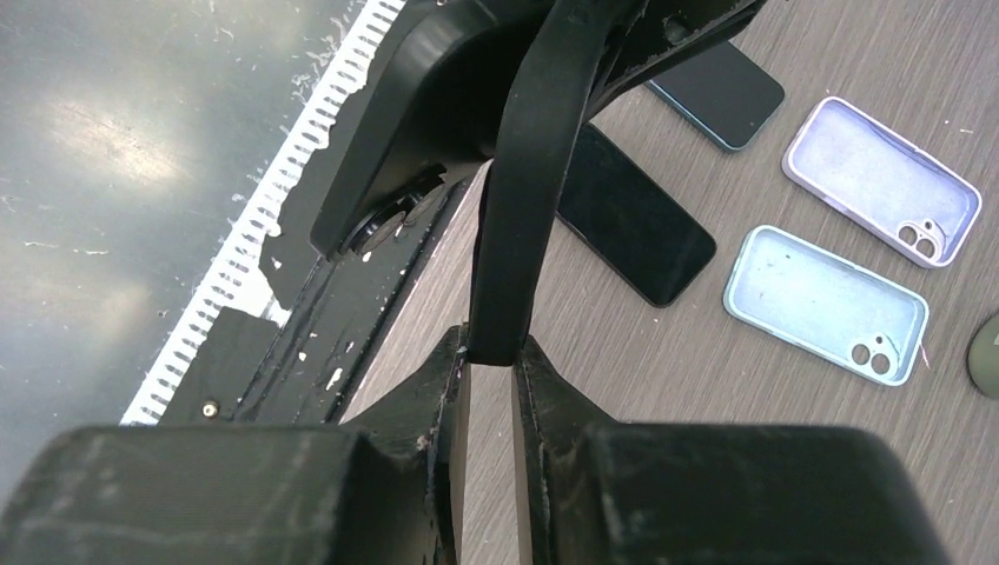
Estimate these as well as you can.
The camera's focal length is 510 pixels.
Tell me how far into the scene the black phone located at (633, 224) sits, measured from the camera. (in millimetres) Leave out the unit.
386
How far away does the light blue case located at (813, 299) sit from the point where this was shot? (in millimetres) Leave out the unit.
391
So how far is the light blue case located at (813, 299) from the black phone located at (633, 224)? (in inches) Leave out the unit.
6.0
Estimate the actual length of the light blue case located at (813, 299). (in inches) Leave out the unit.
6.3
